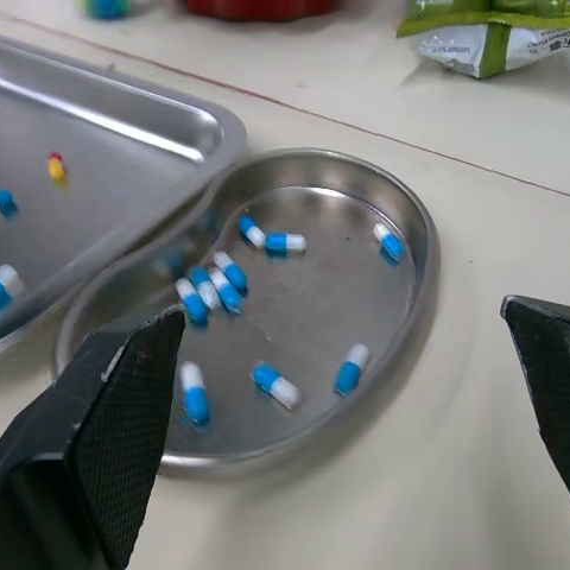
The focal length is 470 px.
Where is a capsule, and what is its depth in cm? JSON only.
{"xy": [268, 379], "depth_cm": 16.9}
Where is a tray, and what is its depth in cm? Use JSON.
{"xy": [141, 147], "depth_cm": 28.5}
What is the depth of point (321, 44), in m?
0.40
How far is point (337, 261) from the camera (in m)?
0.22
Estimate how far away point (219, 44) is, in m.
0.39
